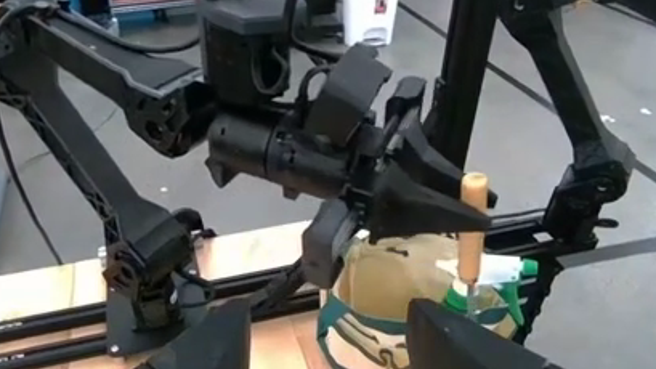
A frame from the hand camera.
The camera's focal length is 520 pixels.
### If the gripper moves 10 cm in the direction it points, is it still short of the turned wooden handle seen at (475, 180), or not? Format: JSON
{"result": true}

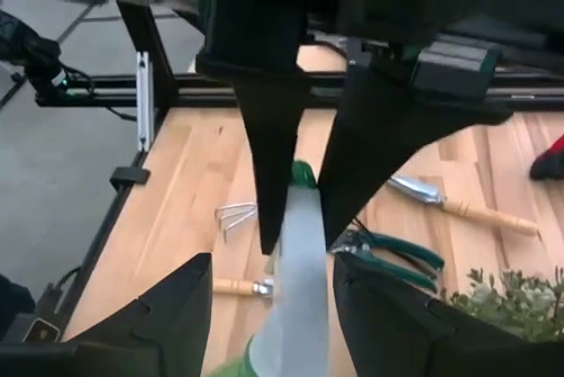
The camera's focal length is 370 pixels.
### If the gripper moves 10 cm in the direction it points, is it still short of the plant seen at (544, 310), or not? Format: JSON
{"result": false}

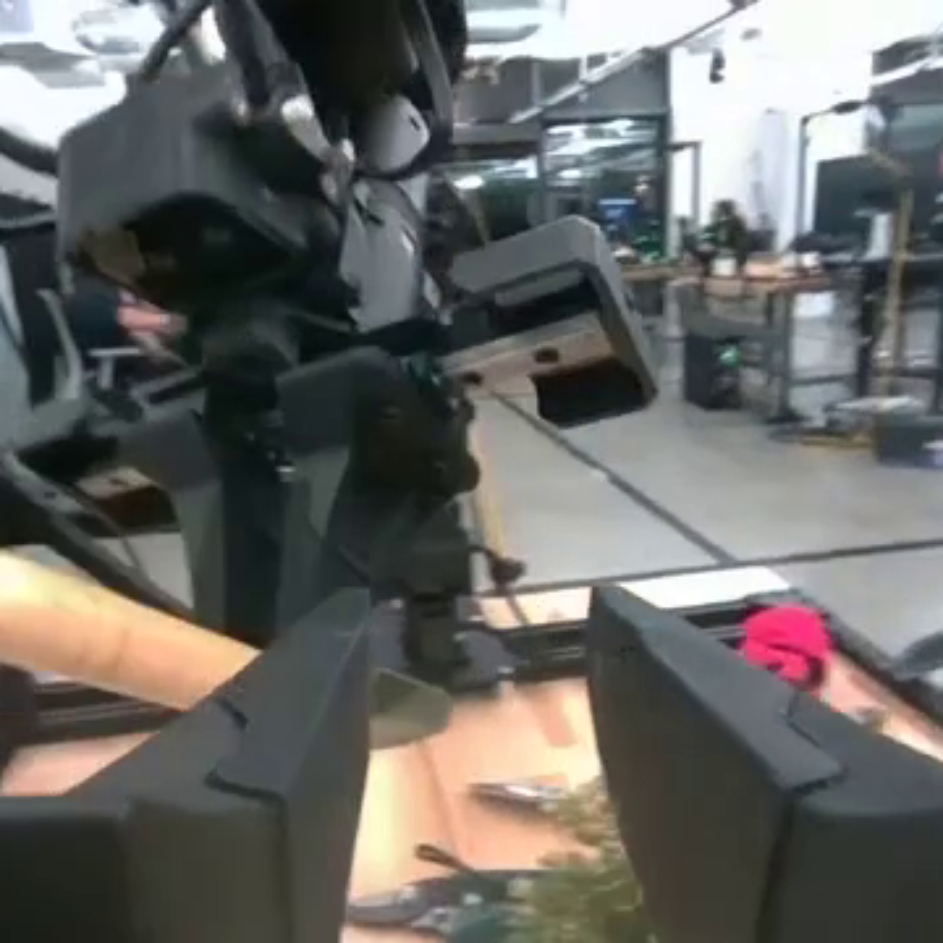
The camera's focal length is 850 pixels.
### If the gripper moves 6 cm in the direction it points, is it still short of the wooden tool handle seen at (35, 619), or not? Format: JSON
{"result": false}

